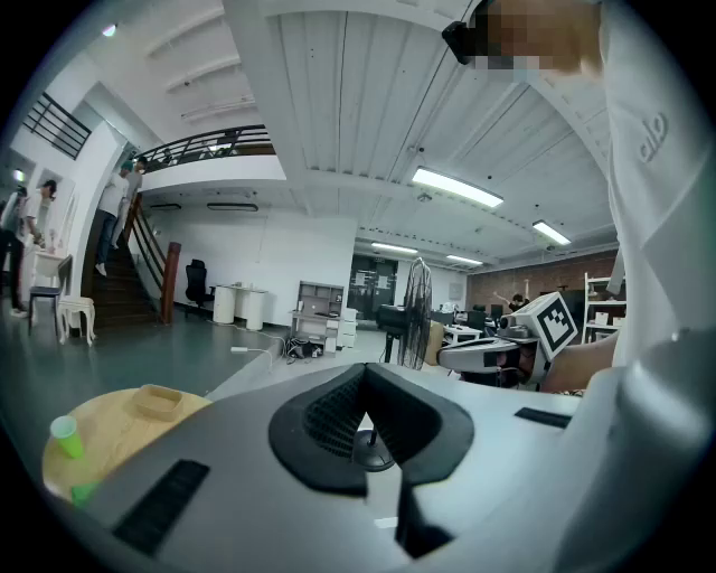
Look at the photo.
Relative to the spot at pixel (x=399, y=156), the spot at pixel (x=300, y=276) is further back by 1.56 m.
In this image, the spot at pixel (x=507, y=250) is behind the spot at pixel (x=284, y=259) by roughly 0.70 m.
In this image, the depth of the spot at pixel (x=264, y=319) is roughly 3.23 m.
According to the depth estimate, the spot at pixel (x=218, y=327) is 2.39 m from the camera.
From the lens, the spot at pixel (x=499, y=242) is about 3.73 m away.
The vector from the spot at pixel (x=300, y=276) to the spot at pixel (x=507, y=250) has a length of 5.71 m.
